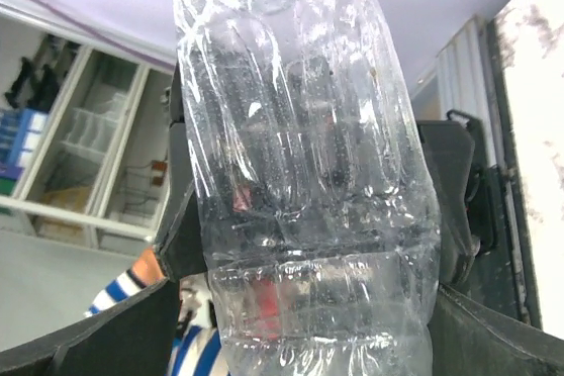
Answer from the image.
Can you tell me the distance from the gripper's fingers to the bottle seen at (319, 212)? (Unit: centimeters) 4.3
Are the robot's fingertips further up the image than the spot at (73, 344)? yes
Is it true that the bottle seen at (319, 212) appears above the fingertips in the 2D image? yes
